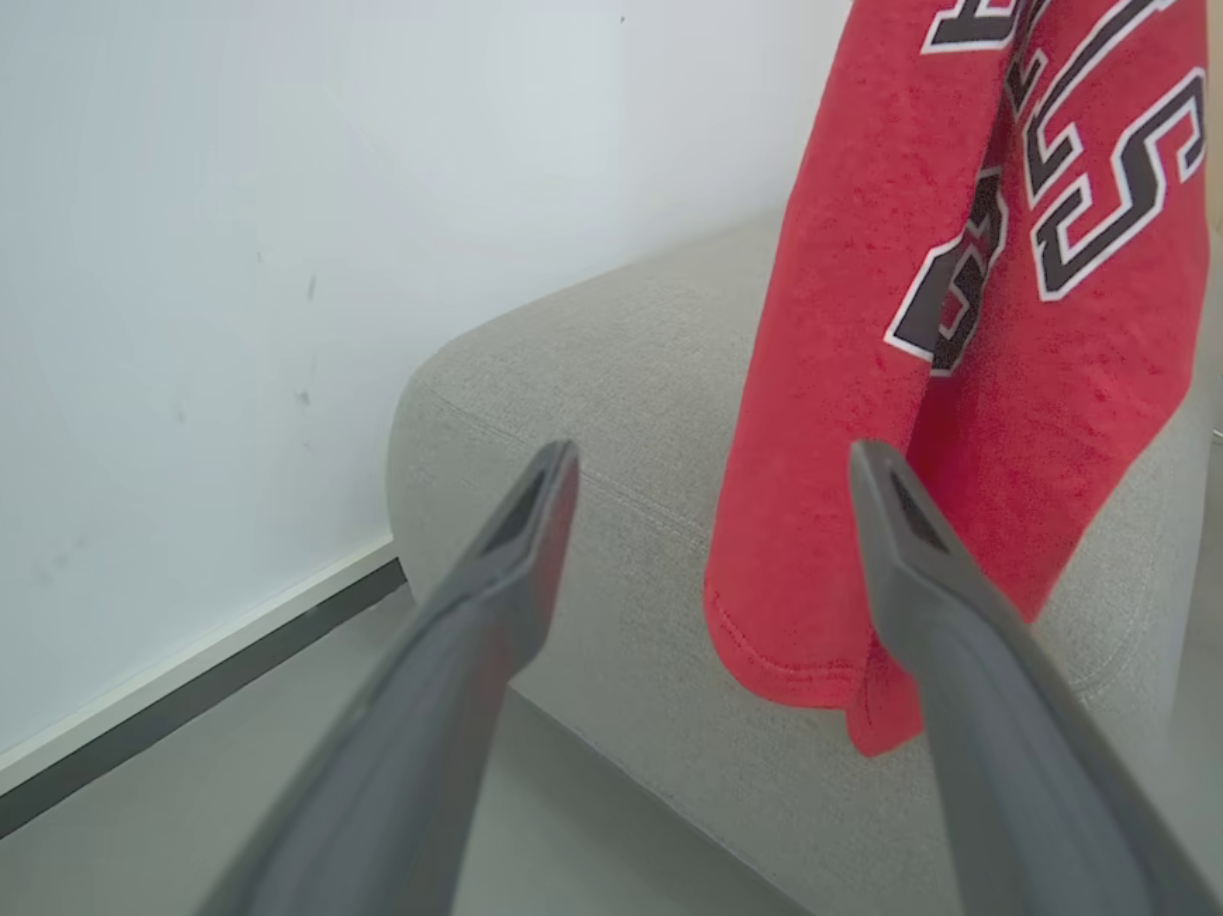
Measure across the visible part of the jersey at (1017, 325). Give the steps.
Real size ≈ 12.0 cm
Edges: (773, 269), (1192, 366)
Size in pixels = √((1192 − 773)² + (366 − 269)²) = 430 px
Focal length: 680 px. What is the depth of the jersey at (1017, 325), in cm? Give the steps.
Distance from the camera = focal length × real size / size in pixels = 680 × 12.0 / 430 = 19.0 cm
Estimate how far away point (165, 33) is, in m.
0.426
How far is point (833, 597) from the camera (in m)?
0.215
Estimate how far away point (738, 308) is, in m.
0.531
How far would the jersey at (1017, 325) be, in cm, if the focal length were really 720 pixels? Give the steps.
Distance from the camera = focal length × real size / size in pixels = 720 × 12.0 / 430 = 20.1 cm
